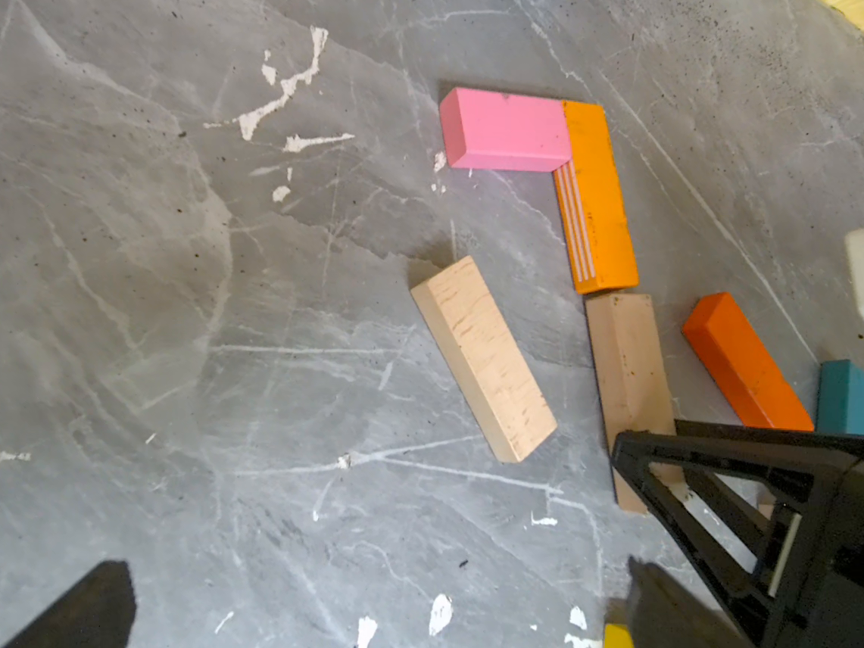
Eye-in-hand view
1. how wide is the loose tan block at x=481, y=356, more than 1 centimetre? Return a boolean.
true
2. Report the longest visible dimension of the loose tan block at x=481, y=356. I need it in centimeters. Number only.
7.5
3. If you measured straight from the loose tan block at x=481, y=356 to the darker orange block at x=743, y=364 with a ruler, what would you get? I need it in centimeters. Number only.
16.3
4. Between the blue block at x=848, y=400 and the loose tan block at x=481, y=356, which is at greater depth?
blue block
